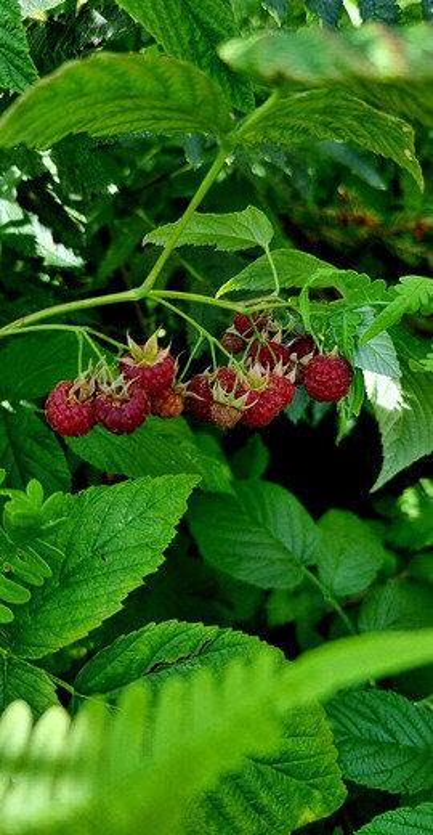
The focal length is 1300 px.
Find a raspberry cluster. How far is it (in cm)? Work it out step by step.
Position in the image: (204, 391)
Edges: (47, 407), (345, 362)
Apparent size = sqrt((345 - 47)^2 + (407 - 362)^2) = 301 px
True size: about 9.8 cm
Depth = focal length * true size / apparent size = 1300 * 9.8 / 301 = 42.3 cm
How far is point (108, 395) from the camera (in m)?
0.414
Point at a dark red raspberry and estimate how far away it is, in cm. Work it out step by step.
Position in the image: (71, 408)
Edges: (66, 381), (76, 437)
Apparent size = sqrt((76 - 66)^2 + (437 - 381)^2) = 57 px
True size: about 1.8 cm
Depth = focal length * true size / apparent size = 1300 * 1.8 / 57 = 41.1 cm
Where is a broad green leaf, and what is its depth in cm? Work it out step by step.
Position in the image: (100, 559)
Edges: (20, 654), (177, 476)
Apparent size = sqrt((177 - 20)^2 + (654 - 476)^2) = 237 px
True size: about 7.2 cm
Depth = focal length * true size / apparent size = 1300 * 7.2 / 237 = 39.5 cm
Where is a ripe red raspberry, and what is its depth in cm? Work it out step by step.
Position in the image: (149, 366)
Edges: (129, 344), (172, 384)
Apparent size = sqrt((172 - 129)^2 + (384 - 344)^2) = 59 px
True size: about 1.9 cm
Depth = focal length * true size / apparent size = 1300 * 1.9 / 59 = 41.9 cm
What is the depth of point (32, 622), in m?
0.387
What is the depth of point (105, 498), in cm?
40.3
